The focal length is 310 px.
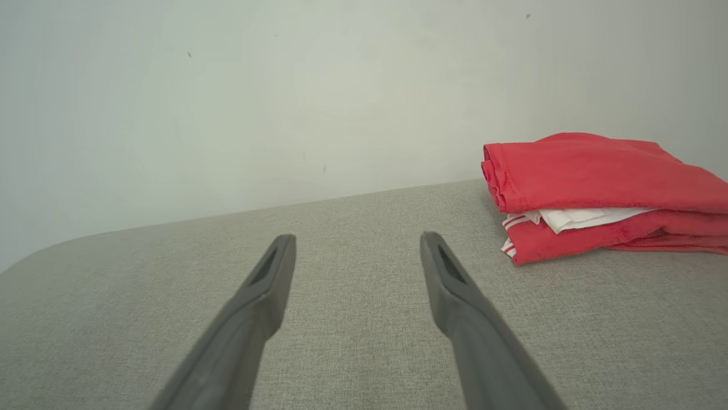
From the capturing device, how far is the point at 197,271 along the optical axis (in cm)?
34.3

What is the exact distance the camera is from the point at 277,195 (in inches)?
26.36

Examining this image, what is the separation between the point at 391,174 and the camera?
2.071 feet

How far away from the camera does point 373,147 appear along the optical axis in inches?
24.16

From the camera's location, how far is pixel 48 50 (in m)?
0.59

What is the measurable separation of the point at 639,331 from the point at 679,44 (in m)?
0.57

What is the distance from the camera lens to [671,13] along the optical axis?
19.33 inches

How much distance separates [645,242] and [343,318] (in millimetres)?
266

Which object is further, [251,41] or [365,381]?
[251,41]

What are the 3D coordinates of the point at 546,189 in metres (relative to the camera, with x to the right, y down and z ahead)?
(0.161, -0.014, 0.276)

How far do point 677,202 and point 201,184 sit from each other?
28.99 inches

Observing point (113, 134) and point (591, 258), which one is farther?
point (113, 134)

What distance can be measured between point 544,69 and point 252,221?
1.753ft

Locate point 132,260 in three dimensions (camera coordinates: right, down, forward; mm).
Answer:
(-301, 72, 401)

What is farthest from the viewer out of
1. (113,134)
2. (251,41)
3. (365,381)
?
(113,134)

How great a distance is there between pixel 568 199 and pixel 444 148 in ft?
1.18

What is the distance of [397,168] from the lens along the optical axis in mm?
626

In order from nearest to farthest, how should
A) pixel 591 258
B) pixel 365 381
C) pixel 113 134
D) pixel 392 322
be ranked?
pixel 365 381 → pixel 392 322 → pixel 591 258 → pixel 113 134

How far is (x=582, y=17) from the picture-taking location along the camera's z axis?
1.664ft

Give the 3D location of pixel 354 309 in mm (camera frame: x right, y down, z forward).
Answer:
(-8, 85, 251)

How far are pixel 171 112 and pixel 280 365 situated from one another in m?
0.58

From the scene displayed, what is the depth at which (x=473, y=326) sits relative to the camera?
7.2 cm

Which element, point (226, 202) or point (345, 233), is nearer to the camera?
point (345, 233)
